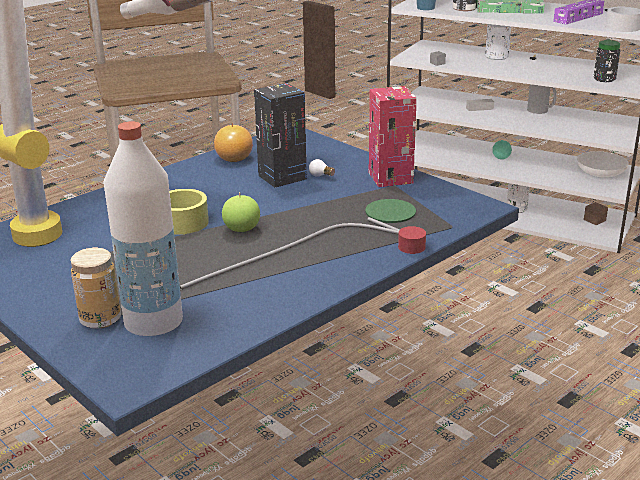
Taking 200 cm as the threshold, is the cylinder @ 412,240 beyond it from the camera?
Answer: No
Taking 600 cm as the threshold, is the surface at 511,228 beyond it from the camera?
Answer: No
Taking 300 cm as the threshold, is the box @ 392,136 beyond it from the camera?
Answer: No
Taking 60 cm as the threshold, is the jar @ 95,288 beyond it from the camera?
Answer: Yes
Taking 200 cm as the threshold, is the surface at 91,49 beyond it from the camera?
Answer: Yes
Taking 300 cm as the threshold, is the surface at 139,43 beyond it from the camera?
Answer: Yes
